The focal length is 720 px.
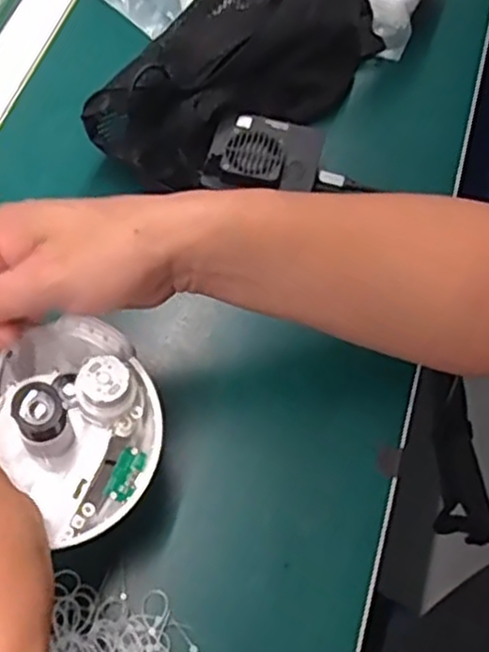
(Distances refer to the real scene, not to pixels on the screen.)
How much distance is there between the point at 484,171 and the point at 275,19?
0.66m

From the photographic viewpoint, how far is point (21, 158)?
0.55 m

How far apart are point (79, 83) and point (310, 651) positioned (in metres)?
0.44

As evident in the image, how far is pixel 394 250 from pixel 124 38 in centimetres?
34.1

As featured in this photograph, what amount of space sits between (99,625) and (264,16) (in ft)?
1.34

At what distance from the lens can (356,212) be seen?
1.223 ft

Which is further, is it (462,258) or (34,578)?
(462,258)

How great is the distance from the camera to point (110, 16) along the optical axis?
0.59 m

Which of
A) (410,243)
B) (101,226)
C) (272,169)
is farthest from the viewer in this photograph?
(272,169)

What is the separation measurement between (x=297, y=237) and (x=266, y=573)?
196 millimetres

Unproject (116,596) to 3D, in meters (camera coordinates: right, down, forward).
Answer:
(-0.072, 0.150, 0.401)

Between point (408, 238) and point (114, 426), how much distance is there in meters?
0.18

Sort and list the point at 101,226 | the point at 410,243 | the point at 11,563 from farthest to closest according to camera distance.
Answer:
1. the point at 410,243
2. the point at 101,226
3. the point at 11,563

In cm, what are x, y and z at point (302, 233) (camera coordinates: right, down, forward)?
(2.8, -4.6, 36.3)

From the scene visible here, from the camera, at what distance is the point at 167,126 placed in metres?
0.50

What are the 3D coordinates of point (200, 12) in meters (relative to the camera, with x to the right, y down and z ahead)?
(-0.032, -0.226, 0.520)

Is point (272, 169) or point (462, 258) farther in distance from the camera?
point (272, 169)

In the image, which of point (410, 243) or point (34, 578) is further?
point (410, 243)

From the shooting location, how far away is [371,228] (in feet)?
1.21

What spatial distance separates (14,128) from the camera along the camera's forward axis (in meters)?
0.55

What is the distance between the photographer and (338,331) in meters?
0.41

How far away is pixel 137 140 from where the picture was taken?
1.639ft

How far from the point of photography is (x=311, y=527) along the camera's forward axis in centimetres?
44.0
